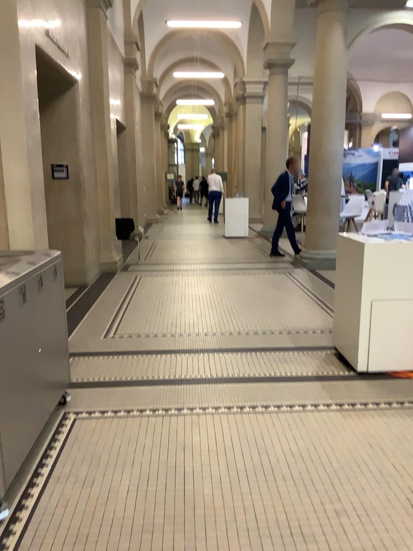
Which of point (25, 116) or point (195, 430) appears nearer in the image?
point (195, 430)

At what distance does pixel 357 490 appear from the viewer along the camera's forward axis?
7.13ft

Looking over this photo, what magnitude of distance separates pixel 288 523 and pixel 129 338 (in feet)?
8.57

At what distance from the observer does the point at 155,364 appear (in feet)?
12.2

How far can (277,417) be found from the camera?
288 cm

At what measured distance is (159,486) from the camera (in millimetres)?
2215

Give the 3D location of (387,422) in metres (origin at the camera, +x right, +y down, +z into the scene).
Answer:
(1.12, 0.94, 2.82)

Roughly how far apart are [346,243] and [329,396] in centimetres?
125

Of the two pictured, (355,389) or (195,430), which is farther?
(355,389)

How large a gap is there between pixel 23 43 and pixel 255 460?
12.3ft

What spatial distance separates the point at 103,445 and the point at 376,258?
2.19 meters

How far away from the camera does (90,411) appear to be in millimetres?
2957

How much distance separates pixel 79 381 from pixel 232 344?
1.40 m

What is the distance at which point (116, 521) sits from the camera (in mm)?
1996

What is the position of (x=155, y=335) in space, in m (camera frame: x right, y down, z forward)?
(-0.48, 0.63, 4.35)

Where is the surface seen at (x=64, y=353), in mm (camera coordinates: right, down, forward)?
(-870, 515, 2820)

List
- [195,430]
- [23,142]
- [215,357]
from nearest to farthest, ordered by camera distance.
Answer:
[195,430] → [23,142] → [215,357]

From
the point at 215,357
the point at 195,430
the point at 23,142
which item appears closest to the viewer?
the point at 195,430

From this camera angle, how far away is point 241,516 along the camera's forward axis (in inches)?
79.2

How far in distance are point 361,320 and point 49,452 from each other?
224cm

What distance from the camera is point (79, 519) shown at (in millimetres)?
2012

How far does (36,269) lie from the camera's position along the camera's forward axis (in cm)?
243
